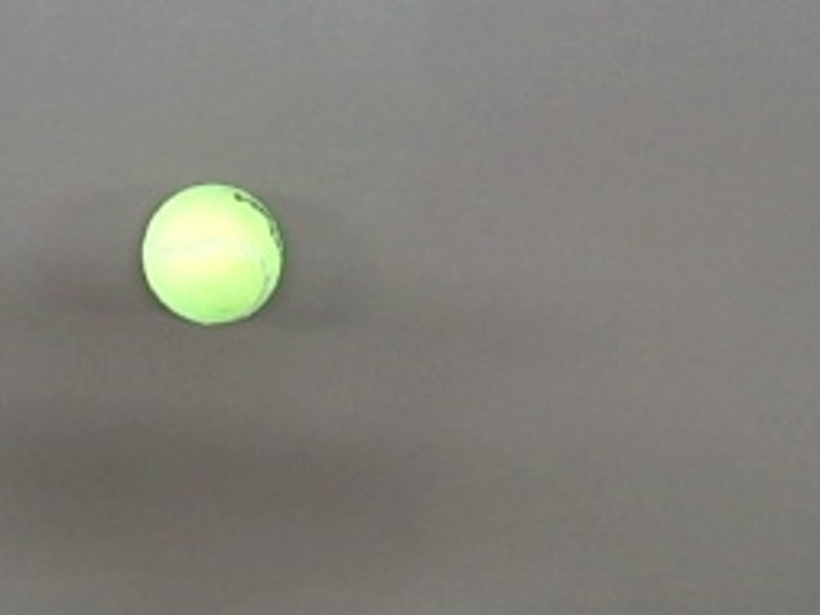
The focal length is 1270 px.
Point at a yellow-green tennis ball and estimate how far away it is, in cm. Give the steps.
Position in the image: (209, 248)
Endpoints: (213, 183), (213, 323)
Size in the image = 323 − 183 = 140 px
Actual size ≈ 6.6 cm
Distance from the camera = focal length × actual size / size in the image = 1270 × 6.6 / 140 = 59.9 cm
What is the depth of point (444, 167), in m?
0.628
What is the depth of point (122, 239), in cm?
62.8
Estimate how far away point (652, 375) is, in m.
0.650
